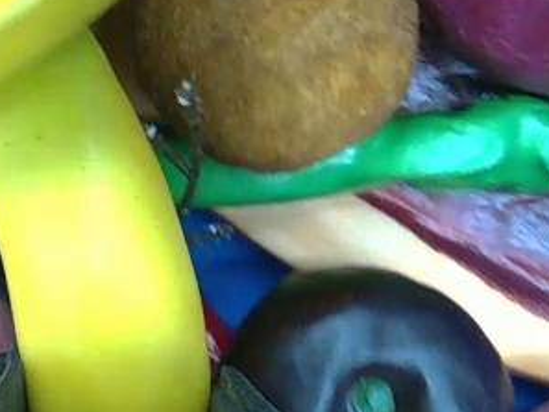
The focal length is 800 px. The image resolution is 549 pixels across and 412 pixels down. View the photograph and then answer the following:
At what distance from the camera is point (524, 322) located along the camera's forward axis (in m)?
0.200

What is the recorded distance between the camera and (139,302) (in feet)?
0.392

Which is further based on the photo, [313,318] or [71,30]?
[313,318]

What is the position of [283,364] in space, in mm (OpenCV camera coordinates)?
(1, 31, 154)

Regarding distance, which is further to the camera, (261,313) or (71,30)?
(261,313)

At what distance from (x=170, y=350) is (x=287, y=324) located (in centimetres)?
3.9

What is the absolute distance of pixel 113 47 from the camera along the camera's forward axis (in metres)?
0.156

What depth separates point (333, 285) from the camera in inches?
6.34

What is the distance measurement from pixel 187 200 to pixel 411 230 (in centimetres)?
5.9

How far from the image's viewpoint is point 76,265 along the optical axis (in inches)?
4.60

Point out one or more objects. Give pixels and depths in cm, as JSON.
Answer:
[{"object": "banana", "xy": [98, 287], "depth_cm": 11.7}]

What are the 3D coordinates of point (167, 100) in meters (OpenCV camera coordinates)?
(-0.021, -0.020, 0.151)

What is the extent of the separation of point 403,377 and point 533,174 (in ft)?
0.180

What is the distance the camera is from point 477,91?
0.183 metres

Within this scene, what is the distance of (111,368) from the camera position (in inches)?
4.66

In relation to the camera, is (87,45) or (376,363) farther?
(376,363)

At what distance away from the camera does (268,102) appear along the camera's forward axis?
143 millimetres

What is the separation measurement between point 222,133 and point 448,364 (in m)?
0.061
